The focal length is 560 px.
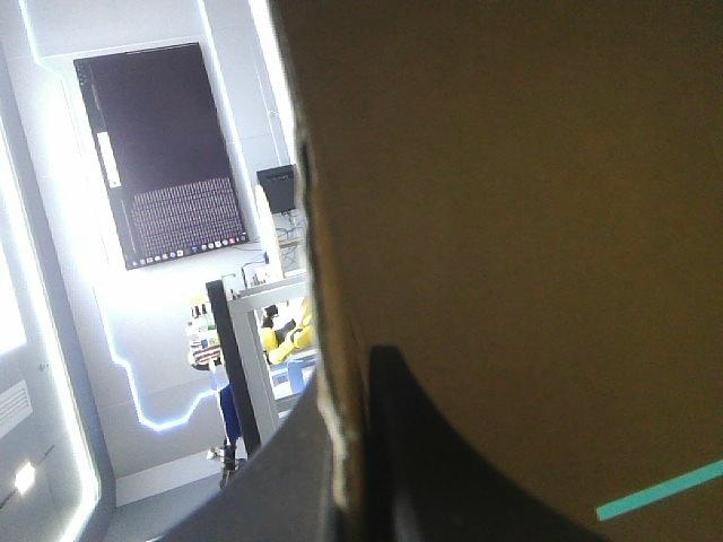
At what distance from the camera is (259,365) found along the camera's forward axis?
1.78 meters

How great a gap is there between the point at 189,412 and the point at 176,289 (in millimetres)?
1147

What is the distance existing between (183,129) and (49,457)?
9.588 feet

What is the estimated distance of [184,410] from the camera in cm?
518.4

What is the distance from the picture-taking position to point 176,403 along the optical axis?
5170 mm

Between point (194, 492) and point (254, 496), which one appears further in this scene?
point (194, 492)

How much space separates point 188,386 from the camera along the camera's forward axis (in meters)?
5.19

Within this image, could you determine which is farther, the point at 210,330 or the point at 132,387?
the point at 132,387

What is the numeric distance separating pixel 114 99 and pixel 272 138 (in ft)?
4.68

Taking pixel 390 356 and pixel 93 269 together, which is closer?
pixel 390 356

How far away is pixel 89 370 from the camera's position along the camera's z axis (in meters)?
5.02

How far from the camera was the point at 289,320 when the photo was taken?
3.55 metres

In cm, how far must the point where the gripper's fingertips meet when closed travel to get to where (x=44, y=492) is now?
496.1

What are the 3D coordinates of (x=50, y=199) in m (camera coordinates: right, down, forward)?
(-2.696, -0.386, 4.961)

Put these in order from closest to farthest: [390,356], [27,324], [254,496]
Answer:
[254,496] → [390,356] → [27,324]

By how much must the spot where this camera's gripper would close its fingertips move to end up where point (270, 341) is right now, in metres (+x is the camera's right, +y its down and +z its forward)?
(-0.537, 0.579, 3.340)

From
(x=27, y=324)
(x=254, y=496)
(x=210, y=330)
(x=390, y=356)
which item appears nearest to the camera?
(x=254, y=496)

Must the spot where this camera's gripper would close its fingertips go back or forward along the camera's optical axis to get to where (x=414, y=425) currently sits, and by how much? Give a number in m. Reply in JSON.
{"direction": "back", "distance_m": 0.035}

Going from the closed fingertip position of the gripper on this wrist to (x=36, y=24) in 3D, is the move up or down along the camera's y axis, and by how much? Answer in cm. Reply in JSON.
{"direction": "up", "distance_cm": 194.1}

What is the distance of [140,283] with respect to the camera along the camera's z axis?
5099mm

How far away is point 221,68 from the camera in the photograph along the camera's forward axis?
5156 millimetres

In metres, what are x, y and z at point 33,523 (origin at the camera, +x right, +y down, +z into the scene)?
(-2.260, 1.962, 3.935)

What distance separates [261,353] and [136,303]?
365.5 cm

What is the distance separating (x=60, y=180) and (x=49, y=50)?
1.14 m

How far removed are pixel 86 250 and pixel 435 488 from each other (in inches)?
216.91

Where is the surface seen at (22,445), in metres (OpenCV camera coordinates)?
(-2.392, 1.449, 4.033)

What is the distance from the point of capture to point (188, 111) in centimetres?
517.5
